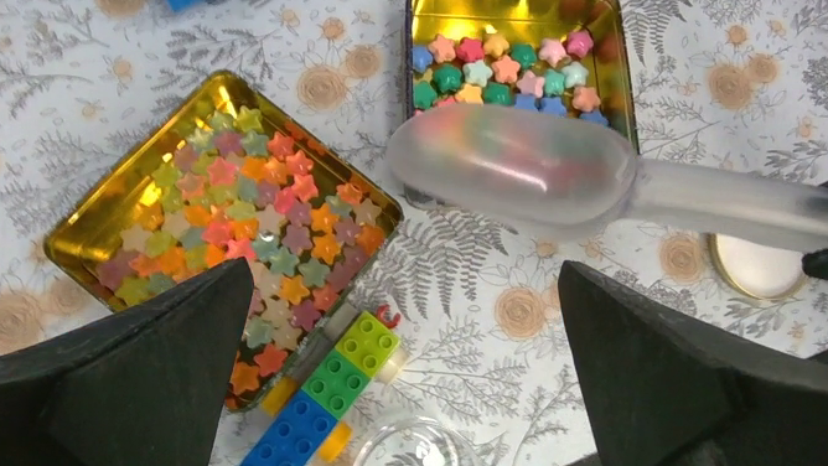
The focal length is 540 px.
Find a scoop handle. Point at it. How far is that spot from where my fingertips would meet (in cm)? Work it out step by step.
Where the fingertips would meet: at (400, 271), depth: about 14.9 cm
Scoop handle: at (790, 216), depth: about 20.7 cm
Ahead = object depth - fingertip depth = 20.7 - 14.9 = 5.8 cm
Right of the fingertips: about 15.2 cm
Down from the fingertips: about -1.4 cm
Total distance = sqrt(ahead^2 + right^2 + down^2) = sqrt(5.8^2 + 15.2^2 + (-1.4)^2) = 16.3 cm
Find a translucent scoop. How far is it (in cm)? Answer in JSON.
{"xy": [542, 170], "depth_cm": 23.1}
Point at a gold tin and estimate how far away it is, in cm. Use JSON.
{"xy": [118, 205], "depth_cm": 37.4}
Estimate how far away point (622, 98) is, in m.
0.412
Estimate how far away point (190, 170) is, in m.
0.393
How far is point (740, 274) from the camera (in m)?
0.435
